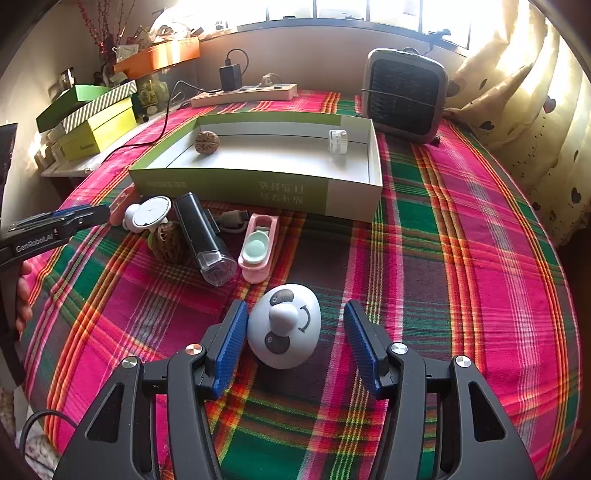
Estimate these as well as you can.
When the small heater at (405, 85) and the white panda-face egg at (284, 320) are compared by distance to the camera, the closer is the white panda-face egg.
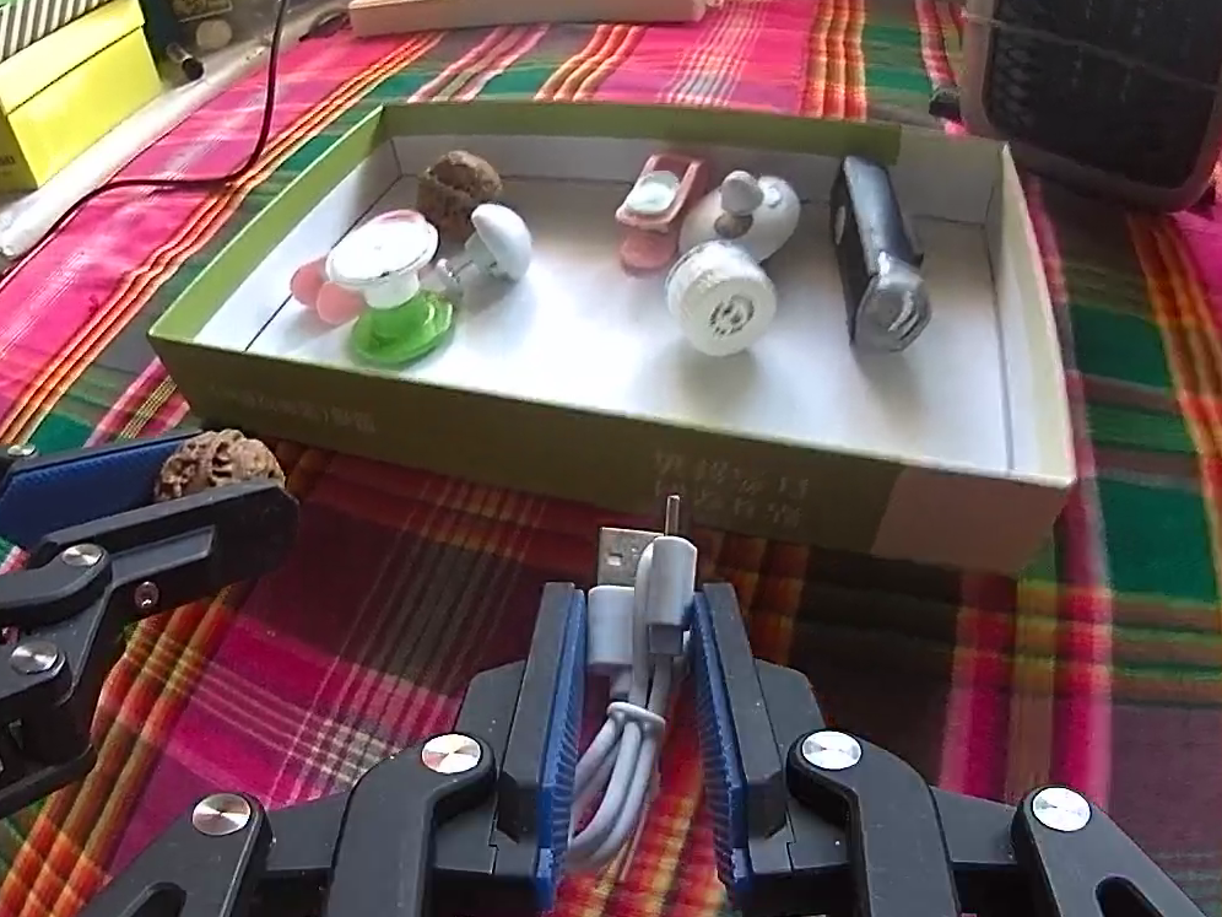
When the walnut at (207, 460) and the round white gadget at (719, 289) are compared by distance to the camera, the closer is the walnut.
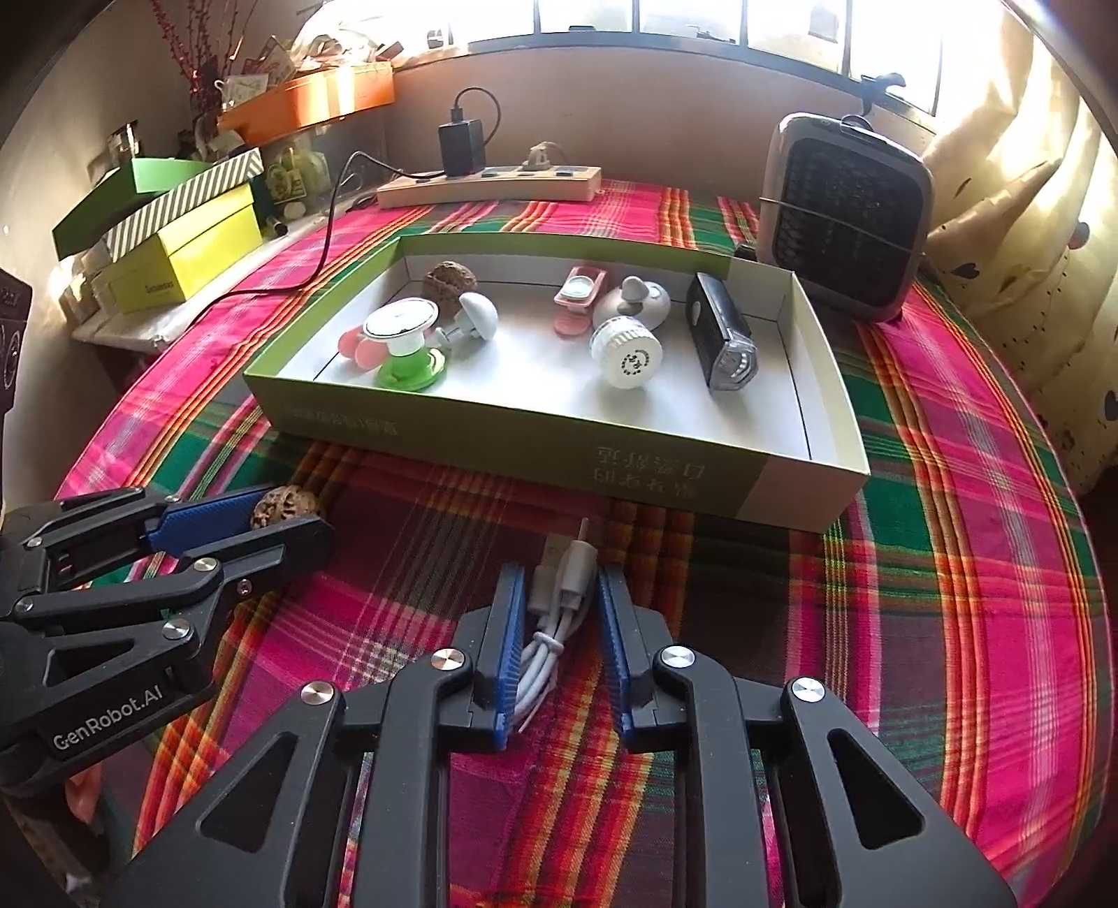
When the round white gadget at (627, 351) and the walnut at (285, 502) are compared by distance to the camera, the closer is the walnut.
